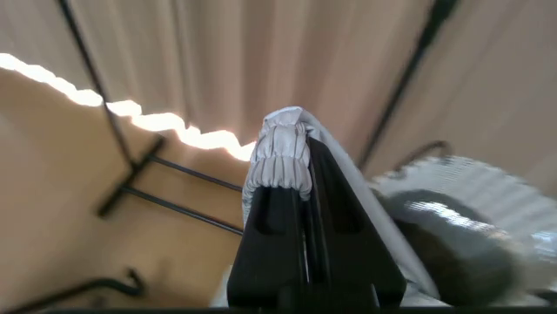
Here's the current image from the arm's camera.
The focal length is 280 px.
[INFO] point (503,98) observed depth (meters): 0.781
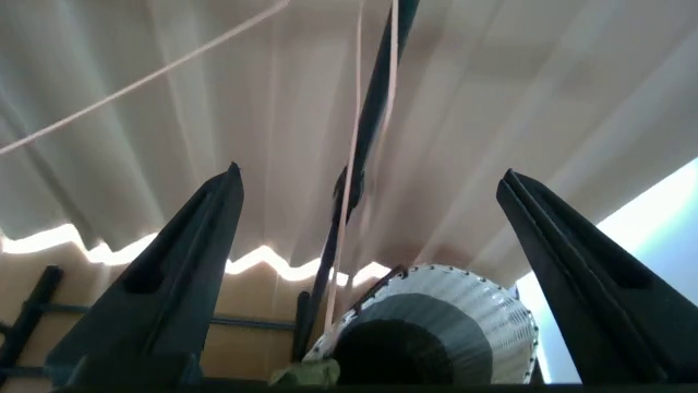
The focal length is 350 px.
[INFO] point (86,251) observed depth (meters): 1.010
